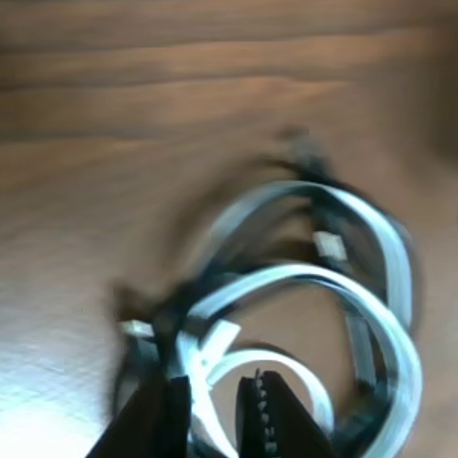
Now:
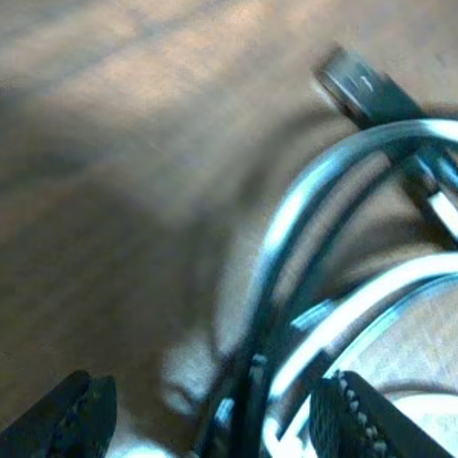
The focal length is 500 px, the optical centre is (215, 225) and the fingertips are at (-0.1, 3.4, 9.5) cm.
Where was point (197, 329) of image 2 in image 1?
[160, 262]
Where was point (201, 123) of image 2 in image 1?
[203, 141]
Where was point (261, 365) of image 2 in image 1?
[191, 293]
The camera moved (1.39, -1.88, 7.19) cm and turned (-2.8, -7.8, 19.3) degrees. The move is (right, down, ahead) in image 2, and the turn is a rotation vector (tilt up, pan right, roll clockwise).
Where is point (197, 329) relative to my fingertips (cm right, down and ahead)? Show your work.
In image 1: (160, 262)
Lens distortion: small
With the camera's turn undone = (160, 262) rotated by (2.8, 7.8, -19.3) degrees = (238, 242)
Disparity in y = 242 - 329 = -87 px
Pixels from centre = 242 - 225 = 17 px
Depth = (focal length * move down - pixels from centre * move ahead) / disparity = (500 * (-1.88) - 17 * 7.19) / (-87) = (-940 - 122.23) / (-87) = -1062.23 / (-87) = 12.2 cm
Right of the camera = (x - centre x) * depth / focal length = (197 - 215) * 12.2 / 500 = -0.4 cm
Down from the camera = (y - centre y) * depth / focal length = (329 - 225) * 12.2 / 500 = 2.5 cm
Offset = (right, down, depth) - fingertips = (-0.4, 2.5, 12.2) - (-0.1, 3.4, 9.5) = (-0.3, -0.9, 2.7) cm
Between the fingers? no
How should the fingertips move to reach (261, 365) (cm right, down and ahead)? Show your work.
In image 1: (191, 293)
Lens distortion: small
With the camera's turn undone = (191, 293) rotated by (2.8, 7.8, -19.3) degrees = (278, 262)
Disparity in y = 262 - 365 = -103 px
Pixels from centre = 262 - 225 = 37 px
Depth = (focal length * move down - pixels from centre * move ahead) / disparity = (500 * (-1.88) - 37 * 7.19) / (-103) = (-940 - 266.03) / (-103) = -1206.03 / (-103) = 11.7 cm
Right of the camera = (x - centre x) * depth / focal length = (261 - 215) * 11.7 / 500 = 1.1 cm
Down from the camera = (y - centre y) * depth / focal length = (365 - 225) * 11.7 / 500 = 3.3 cm
Offset = (right, down, depth) - fingertips = (1.1, 3.3, 11.7) - (-0.1, 3.4, 9.5) = (1.2, -0.1, 2.2) cm
Between the fingers? no
